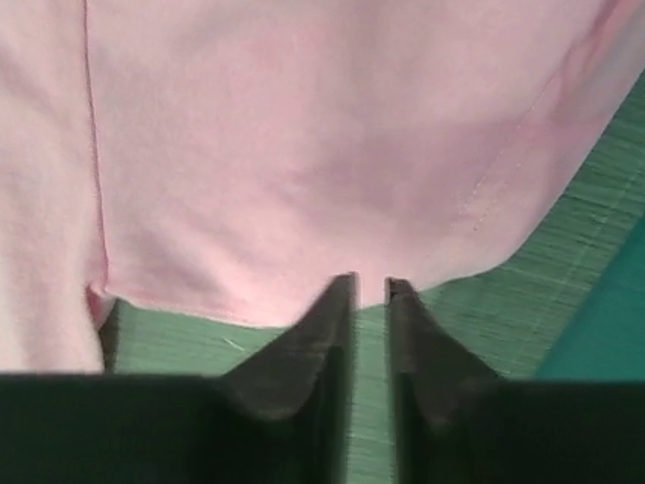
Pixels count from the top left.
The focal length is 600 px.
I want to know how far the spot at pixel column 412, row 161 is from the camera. 0.177m
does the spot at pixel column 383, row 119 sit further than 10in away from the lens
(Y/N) N
